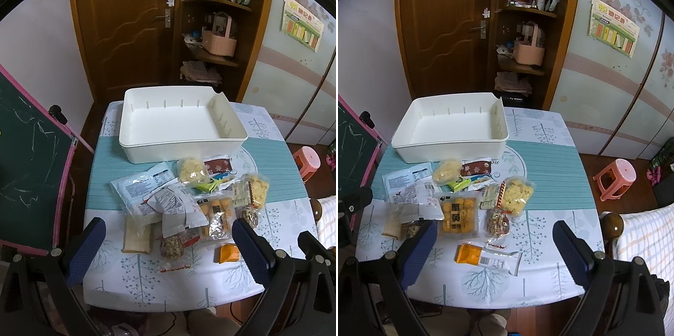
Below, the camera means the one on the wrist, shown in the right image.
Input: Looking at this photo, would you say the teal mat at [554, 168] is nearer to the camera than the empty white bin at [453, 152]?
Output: No.
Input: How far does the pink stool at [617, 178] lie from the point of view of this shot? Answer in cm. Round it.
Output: Approximately 102 centimetres.
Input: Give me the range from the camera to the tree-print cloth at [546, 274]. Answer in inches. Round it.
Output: Approximately 11 inches.
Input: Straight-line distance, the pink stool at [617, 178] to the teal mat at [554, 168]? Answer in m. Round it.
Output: About 0.93 metres apart.
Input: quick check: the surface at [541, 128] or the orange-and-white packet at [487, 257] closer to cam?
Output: The orange-and-white packet at [487, 257] is closest.
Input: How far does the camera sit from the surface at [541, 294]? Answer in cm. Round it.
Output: Close to 25 centimetres.
